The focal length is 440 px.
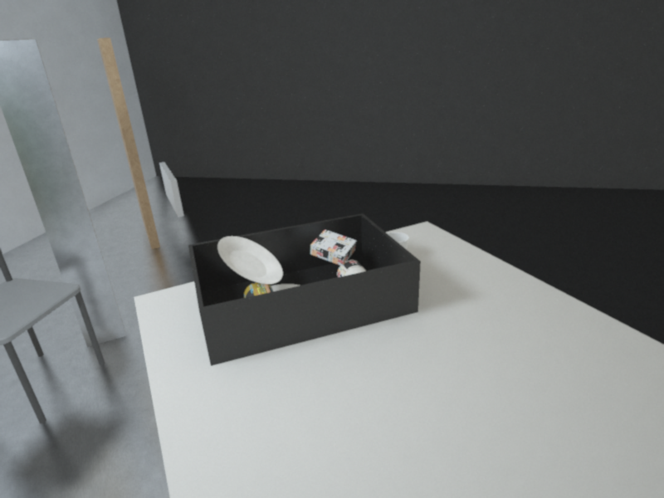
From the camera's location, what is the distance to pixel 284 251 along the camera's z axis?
4.930ft

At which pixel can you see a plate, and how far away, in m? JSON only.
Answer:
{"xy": [250, 260], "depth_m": 1.360}

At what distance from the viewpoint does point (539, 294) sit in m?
1.355

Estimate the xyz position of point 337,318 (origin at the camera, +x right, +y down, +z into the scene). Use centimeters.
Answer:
(1.5, 18.9, 120.3)

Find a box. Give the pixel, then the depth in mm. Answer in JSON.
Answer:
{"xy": [333, 247], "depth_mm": 1411}

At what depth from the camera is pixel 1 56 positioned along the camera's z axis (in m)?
1.775

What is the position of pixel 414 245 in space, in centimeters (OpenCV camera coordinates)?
(31.9, -1.4, 170.3)

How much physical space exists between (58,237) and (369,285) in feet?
5.571

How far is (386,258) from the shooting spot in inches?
55.69

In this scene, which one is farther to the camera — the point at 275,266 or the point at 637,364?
the point at 275,266

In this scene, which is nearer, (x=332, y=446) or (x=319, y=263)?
(x=332, y=446)

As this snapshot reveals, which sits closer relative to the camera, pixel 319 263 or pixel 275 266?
pixel 275 266

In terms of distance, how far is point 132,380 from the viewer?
2.137 metres

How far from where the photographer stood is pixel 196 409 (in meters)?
0.995

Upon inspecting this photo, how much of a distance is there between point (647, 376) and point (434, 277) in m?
0.629

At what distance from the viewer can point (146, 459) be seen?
172.8 cm

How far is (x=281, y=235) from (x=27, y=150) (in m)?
1.311

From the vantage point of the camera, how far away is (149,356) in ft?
3.840

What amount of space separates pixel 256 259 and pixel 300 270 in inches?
8.38
